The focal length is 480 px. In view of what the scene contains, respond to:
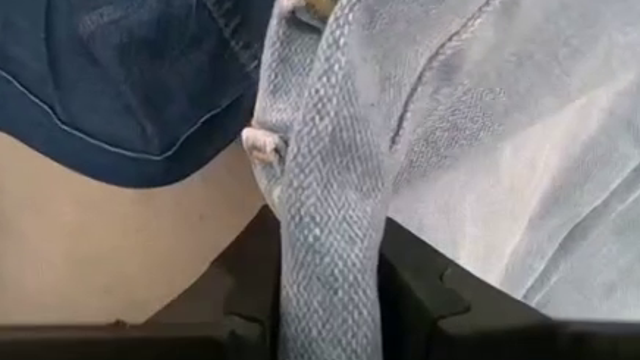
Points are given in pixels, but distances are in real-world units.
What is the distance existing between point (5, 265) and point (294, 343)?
1446mm

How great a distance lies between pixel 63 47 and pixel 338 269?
0.360m

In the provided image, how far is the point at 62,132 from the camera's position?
36.4 cm

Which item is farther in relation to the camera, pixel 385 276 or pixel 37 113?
pixel 37 113

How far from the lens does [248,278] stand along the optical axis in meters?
0.070

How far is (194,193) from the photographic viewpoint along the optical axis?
1179 mm

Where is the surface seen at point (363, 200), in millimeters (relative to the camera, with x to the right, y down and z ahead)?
(7, 3, 84)

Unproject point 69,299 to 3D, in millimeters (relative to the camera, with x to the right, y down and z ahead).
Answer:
(-661, 315, 1208)

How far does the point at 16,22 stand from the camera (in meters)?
0.376

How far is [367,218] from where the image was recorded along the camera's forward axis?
84 millimetres

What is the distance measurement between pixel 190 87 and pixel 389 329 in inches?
12.48

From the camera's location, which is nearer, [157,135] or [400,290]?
[400,290]

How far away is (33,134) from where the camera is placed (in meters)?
0.376

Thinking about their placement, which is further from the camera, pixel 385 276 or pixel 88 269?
pixel 88 269

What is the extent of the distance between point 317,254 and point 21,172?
1.403 metres

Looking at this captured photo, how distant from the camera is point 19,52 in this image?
367 mm

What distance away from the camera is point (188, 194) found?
3.873 feet
